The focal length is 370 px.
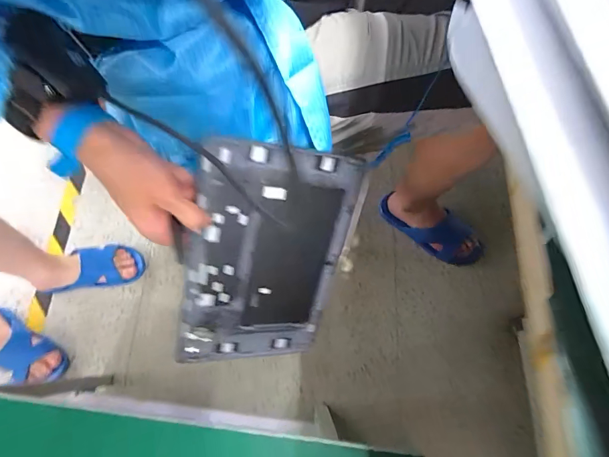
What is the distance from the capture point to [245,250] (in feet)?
1.261

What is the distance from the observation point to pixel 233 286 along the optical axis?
39.9 cm

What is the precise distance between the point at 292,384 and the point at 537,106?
0.776 meters

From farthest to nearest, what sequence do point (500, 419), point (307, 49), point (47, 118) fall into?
point (500, 419), point (307, 49), point (47, 118)

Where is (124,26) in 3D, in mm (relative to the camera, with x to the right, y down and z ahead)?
(-139, -155, 286)

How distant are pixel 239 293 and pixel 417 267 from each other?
0.584 meters

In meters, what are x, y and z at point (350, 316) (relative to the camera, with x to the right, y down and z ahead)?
(0.104, 0.199, 0.843)

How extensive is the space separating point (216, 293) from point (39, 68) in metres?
0.245

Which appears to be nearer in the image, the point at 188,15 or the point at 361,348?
the point at 188,15

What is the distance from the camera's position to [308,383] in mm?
812

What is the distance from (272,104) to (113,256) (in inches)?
26.82

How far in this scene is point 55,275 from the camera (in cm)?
79.1

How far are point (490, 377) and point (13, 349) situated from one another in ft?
3.385

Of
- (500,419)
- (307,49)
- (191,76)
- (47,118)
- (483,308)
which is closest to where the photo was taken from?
(47,118)

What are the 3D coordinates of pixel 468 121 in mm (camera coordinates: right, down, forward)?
(187, -122, 425)

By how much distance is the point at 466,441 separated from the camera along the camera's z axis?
0.744m

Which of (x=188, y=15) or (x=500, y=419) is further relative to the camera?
(x=500, y=419)

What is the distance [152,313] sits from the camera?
33.76 inches

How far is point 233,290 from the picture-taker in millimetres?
403

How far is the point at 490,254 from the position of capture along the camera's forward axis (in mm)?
837

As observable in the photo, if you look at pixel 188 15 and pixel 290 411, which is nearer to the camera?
pixel 188 15

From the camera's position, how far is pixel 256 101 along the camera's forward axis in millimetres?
369

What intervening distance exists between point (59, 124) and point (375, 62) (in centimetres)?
29.9
